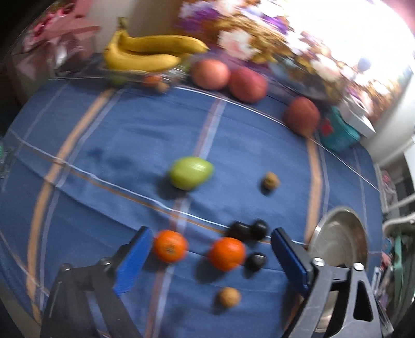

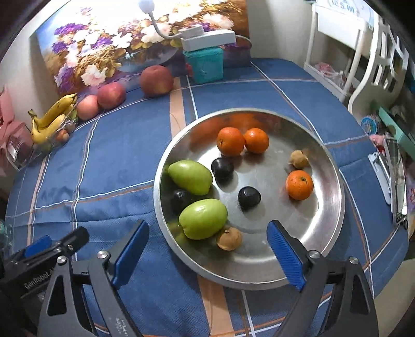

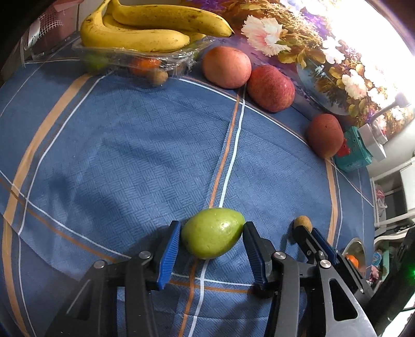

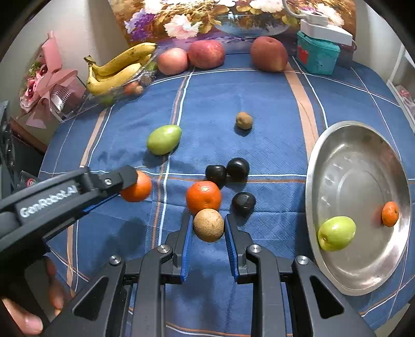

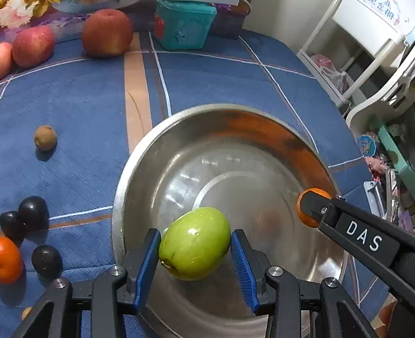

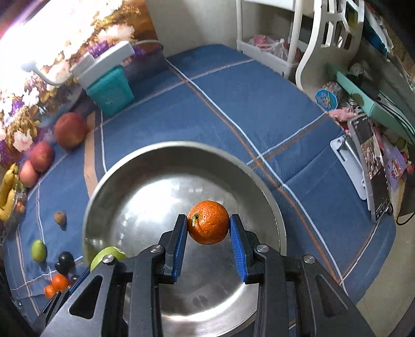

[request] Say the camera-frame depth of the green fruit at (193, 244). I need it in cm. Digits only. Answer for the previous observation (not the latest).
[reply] 10.0
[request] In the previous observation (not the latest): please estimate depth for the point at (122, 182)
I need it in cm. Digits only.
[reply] 12.8
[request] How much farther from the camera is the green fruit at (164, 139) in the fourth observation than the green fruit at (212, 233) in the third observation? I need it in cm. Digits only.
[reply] 9.9
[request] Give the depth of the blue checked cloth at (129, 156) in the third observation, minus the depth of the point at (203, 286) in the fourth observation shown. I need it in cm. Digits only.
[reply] -2.3
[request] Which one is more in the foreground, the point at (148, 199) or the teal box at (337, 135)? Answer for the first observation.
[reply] point at (148, 199)
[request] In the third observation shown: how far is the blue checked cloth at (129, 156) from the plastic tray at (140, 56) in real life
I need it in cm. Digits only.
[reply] 11.3
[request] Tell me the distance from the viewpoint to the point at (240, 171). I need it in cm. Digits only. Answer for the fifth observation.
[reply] 20.1
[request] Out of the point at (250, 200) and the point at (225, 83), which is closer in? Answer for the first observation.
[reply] point at (250, 200)
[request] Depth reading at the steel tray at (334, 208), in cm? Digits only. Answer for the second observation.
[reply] 14.4
